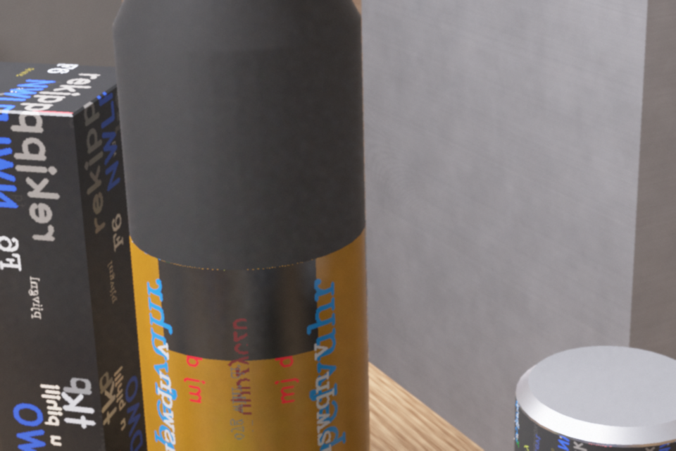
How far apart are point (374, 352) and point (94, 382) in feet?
3.864

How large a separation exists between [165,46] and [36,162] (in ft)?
0.317

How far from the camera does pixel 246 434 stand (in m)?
0.512

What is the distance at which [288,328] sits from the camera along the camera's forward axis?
0.500 m

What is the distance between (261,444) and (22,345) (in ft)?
0.382

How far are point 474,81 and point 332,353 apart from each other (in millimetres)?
932

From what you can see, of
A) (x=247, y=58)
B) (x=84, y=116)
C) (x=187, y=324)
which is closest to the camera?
(x=247, y=58)

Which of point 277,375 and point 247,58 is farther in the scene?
point 277,375

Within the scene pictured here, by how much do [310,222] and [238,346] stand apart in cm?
5.1

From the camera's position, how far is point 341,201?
49.9 cm

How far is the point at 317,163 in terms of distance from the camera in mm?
485

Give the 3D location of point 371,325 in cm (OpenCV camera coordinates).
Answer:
(4.1, 12.2, 172.3)

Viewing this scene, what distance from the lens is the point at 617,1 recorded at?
1.198 m

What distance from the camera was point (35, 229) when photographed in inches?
21.51

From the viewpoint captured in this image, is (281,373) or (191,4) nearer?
(191,4)

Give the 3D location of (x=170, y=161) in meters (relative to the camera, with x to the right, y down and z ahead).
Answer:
(-0.057, -0.022, 0.481)

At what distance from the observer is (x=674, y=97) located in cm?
121.2

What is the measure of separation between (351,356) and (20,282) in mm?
136

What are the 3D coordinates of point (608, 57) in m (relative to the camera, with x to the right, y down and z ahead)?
(0.233, -0.145, 1.223)

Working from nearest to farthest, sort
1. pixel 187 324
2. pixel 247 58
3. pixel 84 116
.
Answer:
pixel 247 58 → pixel 187 324 → pixel 84 116

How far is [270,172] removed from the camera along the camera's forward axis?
0.478m

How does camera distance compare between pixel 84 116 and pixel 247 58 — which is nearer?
pixel 247 58

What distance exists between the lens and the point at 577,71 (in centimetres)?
126.5
